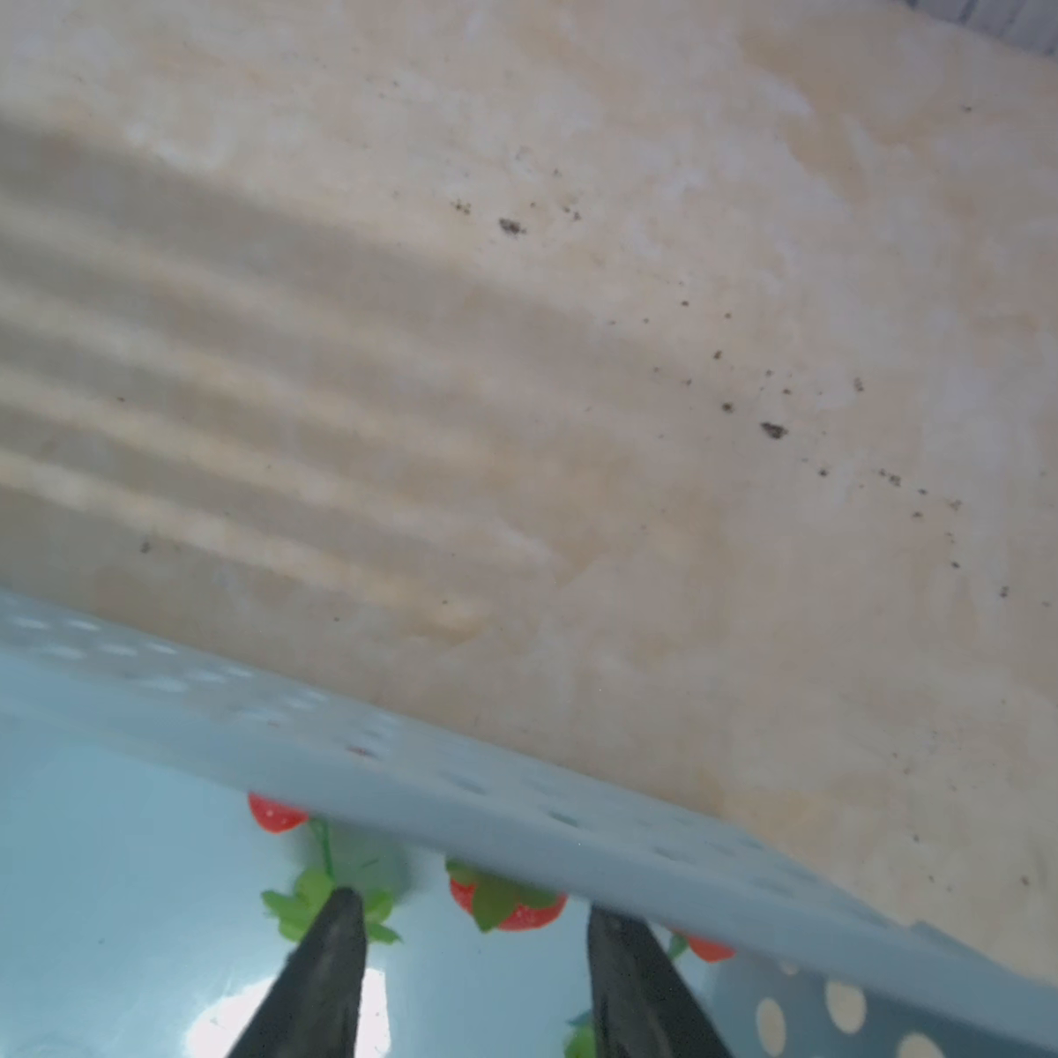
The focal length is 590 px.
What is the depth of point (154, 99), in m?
0.140
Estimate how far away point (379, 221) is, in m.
0.143
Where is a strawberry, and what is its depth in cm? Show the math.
Position in the image: (506, 905)
Opposite edges: (451, 890), (550, 922)
Span in pixels = √((550 − 451)² + (922 − 890)²) = 104 px
True span ≈ 2.2 cm
Distance = focal length × true span ÷ span in pixels = 590 × 2.2 ÷ 104 = 12.5 cm
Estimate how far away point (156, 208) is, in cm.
13.9
